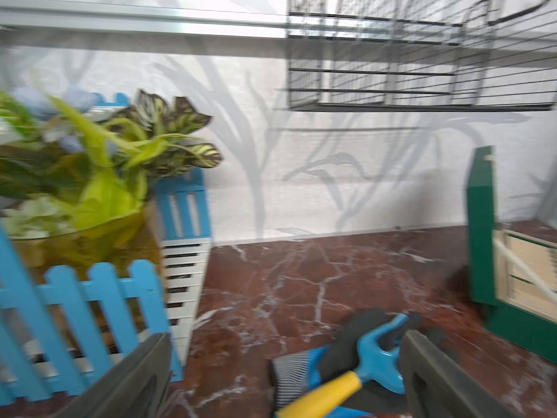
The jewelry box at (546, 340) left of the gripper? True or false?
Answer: false
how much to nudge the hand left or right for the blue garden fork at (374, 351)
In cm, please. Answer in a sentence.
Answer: Lining my fingers up with the blue garden fork at (374, 351) takes a sideways move of 11.7 cm right.
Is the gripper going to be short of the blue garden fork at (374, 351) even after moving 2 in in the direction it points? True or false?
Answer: true
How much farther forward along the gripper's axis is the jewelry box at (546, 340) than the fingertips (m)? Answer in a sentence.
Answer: Along the tool axis, the jewelry box at (546, 340) sits beyond the tool tip by 0.146 m.
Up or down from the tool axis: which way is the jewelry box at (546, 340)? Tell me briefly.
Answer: Move the gripper down.
